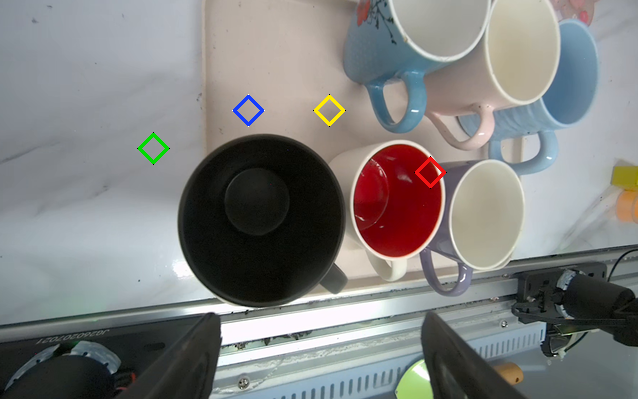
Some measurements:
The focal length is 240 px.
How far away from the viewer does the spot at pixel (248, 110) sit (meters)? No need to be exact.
Roughly 0.22 metres from the viewpoint.

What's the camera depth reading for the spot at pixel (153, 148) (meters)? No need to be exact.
The camera is 0.20 metres from the spot at pixel (153, 148).

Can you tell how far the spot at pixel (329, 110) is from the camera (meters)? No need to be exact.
About 0.24 metres.

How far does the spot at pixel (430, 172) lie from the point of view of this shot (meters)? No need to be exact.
Approximately 0.19 metres.

